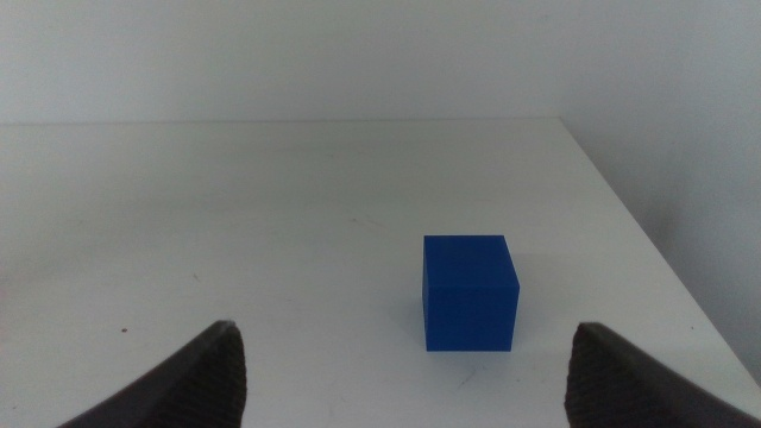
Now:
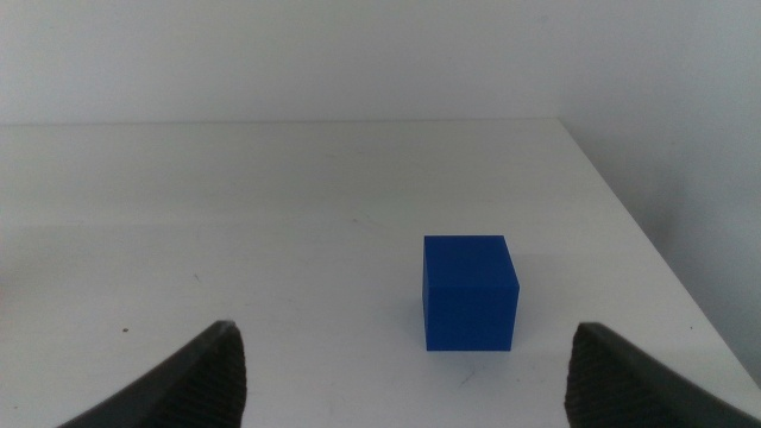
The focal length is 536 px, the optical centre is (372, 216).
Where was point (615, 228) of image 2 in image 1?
[615, 228]
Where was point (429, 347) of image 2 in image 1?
[429, 347]
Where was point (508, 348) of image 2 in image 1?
[508, 348]
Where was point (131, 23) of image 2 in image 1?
[130, 22]
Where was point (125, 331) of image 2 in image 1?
[124, 331]
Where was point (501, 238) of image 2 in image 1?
[501, 238]
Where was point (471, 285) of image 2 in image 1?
[471, 285]
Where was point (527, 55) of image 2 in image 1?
[527, 54]
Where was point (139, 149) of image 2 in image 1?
[139, 148]
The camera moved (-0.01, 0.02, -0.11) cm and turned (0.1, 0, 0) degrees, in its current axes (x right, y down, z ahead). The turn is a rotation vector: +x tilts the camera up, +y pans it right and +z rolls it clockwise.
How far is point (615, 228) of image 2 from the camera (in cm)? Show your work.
Same point in image 1: (615, 228)
Lens distortion: small
With the camera's turn undone = (615, 228) rotated by (-0.1, 0, 0) degrees = (615, 229)
Shift in y = 229 - 228 = 1 px, too small to triangulate
Depth by eye: about 43.6 cm
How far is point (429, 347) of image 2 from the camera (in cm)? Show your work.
Same point in image 1: (429, 347)
Lens distortion: small
With the camera's turn undone = (429, 347) rotated by (-0.1, 0, 0) degrees = (429, 348)
Shift in y = 348 - 347 = 1 px, too small to triangulate
Depth by eye: about 32.2 cm
